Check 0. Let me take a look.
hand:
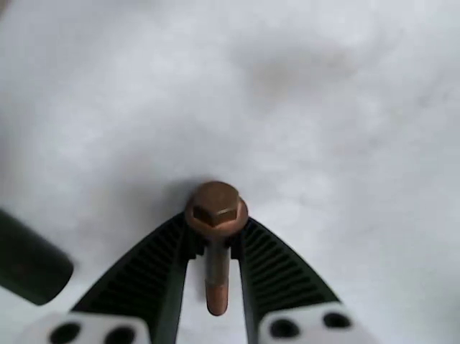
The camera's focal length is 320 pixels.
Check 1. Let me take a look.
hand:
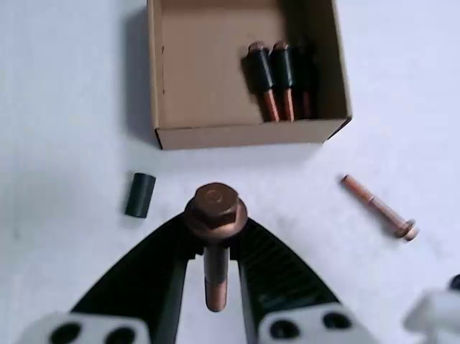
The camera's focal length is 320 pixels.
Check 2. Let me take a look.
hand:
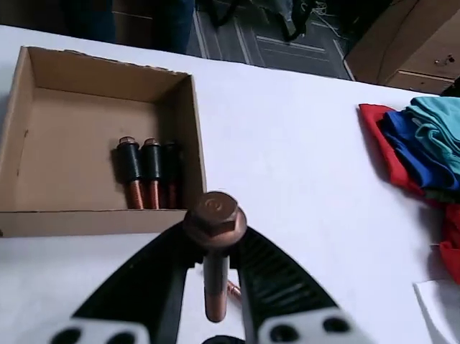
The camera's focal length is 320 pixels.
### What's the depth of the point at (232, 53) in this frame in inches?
70.2

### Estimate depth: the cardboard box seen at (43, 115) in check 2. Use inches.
12.7

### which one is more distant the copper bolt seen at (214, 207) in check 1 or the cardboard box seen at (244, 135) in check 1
cardboard box

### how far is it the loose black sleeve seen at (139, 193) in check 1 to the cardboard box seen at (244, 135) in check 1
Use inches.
4.2

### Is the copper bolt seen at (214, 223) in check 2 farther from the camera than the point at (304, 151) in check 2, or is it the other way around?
point at (304, 151) in check 2

